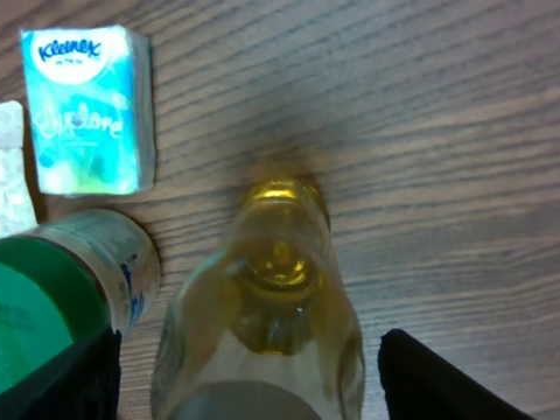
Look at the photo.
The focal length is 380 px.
The z-distance from the camera to the green-lidded jar is 127 mm.
